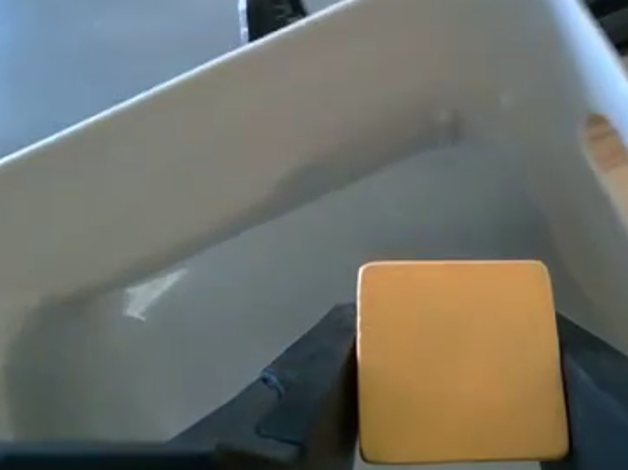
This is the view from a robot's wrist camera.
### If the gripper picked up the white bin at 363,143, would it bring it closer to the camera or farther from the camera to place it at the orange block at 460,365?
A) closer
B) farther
A) closer

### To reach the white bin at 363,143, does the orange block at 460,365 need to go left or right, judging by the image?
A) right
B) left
B) left

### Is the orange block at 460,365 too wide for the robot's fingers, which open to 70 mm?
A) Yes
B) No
B) No

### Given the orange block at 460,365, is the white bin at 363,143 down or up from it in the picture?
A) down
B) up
B) up

